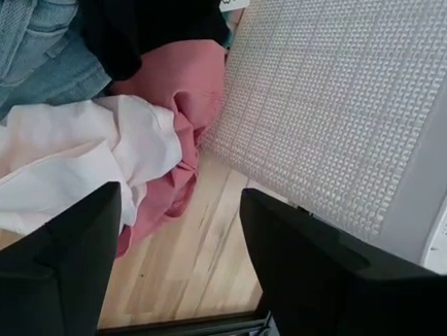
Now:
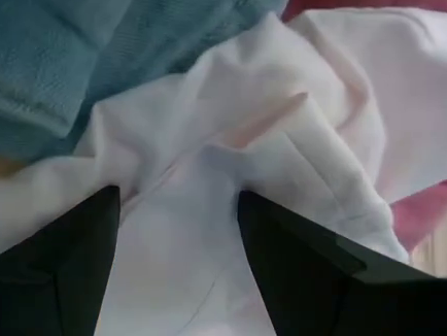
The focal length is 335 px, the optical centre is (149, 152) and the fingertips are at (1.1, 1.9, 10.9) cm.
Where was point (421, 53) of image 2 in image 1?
[150, 128]
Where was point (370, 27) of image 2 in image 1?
[137, 111]
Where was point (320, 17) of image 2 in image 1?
[124, 99]
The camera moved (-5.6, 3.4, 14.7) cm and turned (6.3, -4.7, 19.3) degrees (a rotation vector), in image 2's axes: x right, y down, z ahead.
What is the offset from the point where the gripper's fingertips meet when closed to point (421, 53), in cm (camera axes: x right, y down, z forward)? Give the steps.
Same point in image 1: (150, 128)
Lens distortion: small
Corrected for the turn = (150, 128) rotated by (-6.3, 4.7, -19.3) degrees = (175, 161)
Disparity in x = 175 - 421 = -246 px
Pixels from centre = 175 - 149 = 26 px
Depth = (focal length × move right - pixels from centre × move ahead) / disparity = (335 × (-5.6) - 26 × 14.7) / (-246) = (-1876 - 382.2) / (-246) = -2258.2 / (-246) = 9.2 cm
Right of the camera = (x - centre x) × depth / focal length = (421 - 149) × 9.2 / 335 = 7.5 cm
Down from the camera = (y - centre y) × depth / focal length = (53 - 152) × 9.2 / 335 = -2.7 cm
Offset = (right, down, depth) - fingertips = (7.5, -2.7, 9.2) - (1.1, 1.9, 10.9) = (6.4, -4.6, -1.7) cm
If I closed now, would that point be between the fingertips? no
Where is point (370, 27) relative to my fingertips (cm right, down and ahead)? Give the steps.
Same point in image 1: (137, 111)
Lens distortion: small
Corrected for the turn = (137, 111) rotated by (-6.3, 4.7, -19.3) degrees = (157, 149)
Disparity in x = 157 - 370 = -213 px
Pixels from centre = 157 - 149 = 8 px
Depth = (focal length × move right - pixels from centre × move ahead) / disparity = (335 × (-5.6) - 8 × 14.7) / (-213) = (-1876 - 117.6) / (-213) = -1993.6 / (-213) = 9.4 cm
Right of the camera = (x - centre x) × depth / focal length = (370 - 149) × 9.4 / 335 = 6.2 cm
Down from the camera = (y - centre y) × depth / focal length = (27 - 152) × 9.4 / 335 = -3.5 cm
Offset = (right, down, depth) - fingertips = (6.2, -3.5, 9.4) - (1.1, 1.9, 10.9) = (5.1, -5.4, -1.5) cm
If I closed now, would that point be between the fingertips? no
